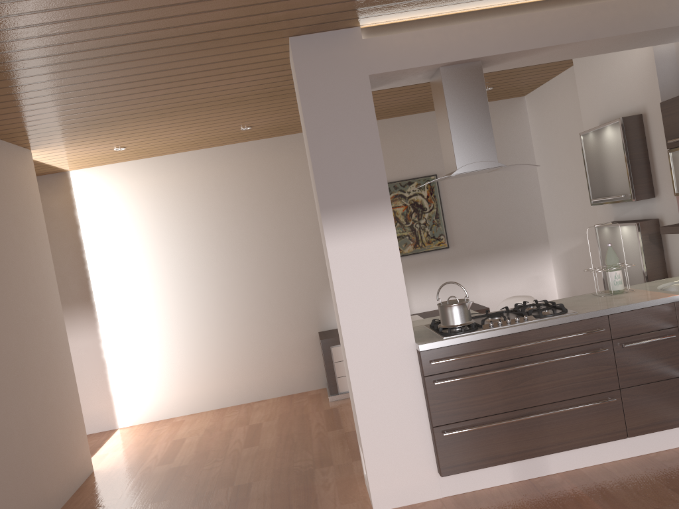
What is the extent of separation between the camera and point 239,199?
614 cm

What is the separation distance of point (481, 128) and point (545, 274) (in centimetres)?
346

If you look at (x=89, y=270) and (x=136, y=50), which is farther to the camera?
(x=89, y=270)

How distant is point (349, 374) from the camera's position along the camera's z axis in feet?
10.8

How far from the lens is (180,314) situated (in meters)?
6.12

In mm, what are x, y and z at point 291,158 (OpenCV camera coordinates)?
(-504, -1012, 6170)

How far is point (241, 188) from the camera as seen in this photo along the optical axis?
614 cm

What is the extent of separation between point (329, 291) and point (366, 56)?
333 centimetres

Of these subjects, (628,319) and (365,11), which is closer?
(365,11)

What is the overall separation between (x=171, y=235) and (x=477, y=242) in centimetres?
324

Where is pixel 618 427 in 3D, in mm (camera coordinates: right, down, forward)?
(1591, 987, 3348)

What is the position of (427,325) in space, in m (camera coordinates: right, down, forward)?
(0.56, 0.45, 3.75)

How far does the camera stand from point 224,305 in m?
6.15

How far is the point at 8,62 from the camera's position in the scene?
289 cm

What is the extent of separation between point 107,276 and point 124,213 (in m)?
0.66

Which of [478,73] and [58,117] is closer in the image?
[478,73]

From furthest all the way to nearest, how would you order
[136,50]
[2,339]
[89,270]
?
[89,270] → [2,339] → [136,50]

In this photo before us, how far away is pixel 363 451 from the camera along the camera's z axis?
10.9ft

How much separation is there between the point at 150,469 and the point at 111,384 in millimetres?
1673

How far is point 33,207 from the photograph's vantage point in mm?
4653

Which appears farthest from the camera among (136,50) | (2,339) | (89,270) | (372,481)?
(89,270)

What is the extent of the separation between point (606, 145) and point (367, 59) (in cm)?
217

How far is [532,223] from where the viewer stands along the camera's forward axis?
6386 millimetres
